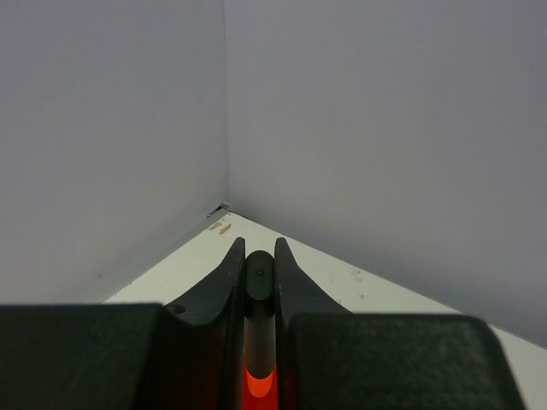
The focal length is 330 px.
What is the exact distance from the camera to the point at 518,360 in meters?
0.378

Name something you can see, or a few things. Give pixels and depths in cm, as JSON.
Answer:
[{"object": "orange highlighter", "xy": [259, 294], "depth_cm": 10.4}]

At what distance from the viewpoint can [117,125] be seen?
1.294 ft

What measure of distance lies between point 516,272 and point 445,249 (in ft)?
0.279

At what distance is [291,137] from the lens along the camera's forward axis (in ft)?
1.687

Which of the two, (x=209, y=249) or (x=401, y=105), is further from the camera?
(x=209, y=249)

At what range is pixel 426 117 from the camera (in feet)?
1.308

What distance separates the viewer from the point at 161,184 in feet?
1.595

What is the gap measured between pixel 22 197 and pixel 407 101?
1.432 ft

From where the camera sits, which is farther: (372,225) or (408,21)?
(372,225)

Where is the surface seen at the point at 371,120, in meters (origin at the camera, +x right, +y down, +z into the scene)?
(0.122, -0.114, 0.437)

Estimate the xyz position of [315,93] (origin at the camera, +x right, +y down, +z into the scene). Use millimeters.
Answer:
(51, -159, 462)

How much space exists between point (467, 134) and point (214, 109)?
36.2cm

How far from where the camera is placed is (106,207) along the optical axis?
0.419 m

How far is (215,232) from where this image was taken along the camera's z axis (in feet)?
1.804

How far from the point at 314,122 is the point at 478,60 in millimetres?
212

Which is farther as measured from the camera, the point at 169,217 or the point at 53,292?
the point at 169,217

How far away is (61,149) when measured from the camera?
1.144ft
